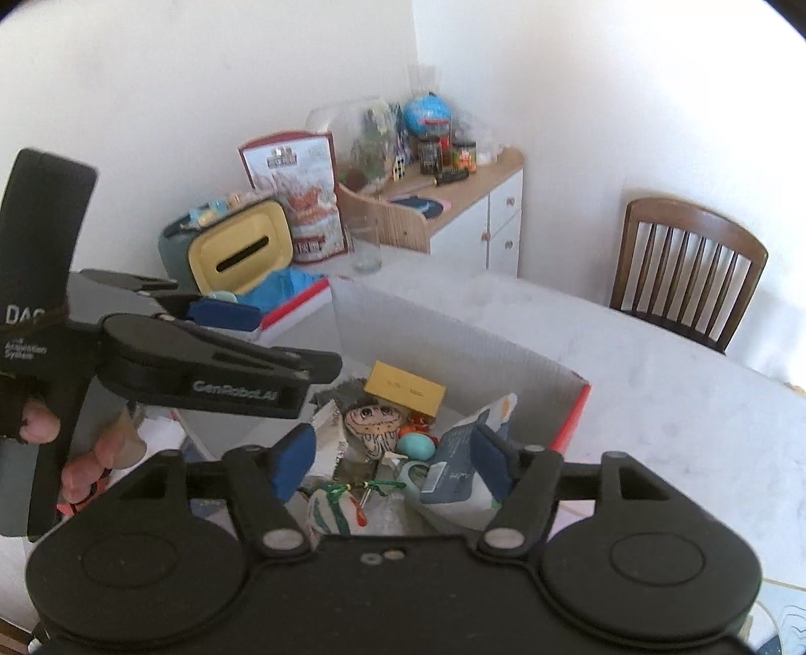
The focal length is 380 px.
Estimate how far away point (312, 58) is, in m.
0.662
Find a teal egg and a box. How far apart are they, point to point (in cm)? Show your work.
Teal egg: at (418, 446), depth ≈ 29.9 cm
Box: at (351, 319), depth ≈ 40.5 cm
Gap in the image plane ≈ 12.9 cm
Depth gap = 40.5 - 29.9 = 10.6 cm
Distance = √(gap in the image plane² + depth gap²) = √(12.9² + 10.6²) = 16.7 cm
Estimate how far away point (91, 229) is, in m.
0.446
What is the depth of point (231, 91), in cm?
55.7
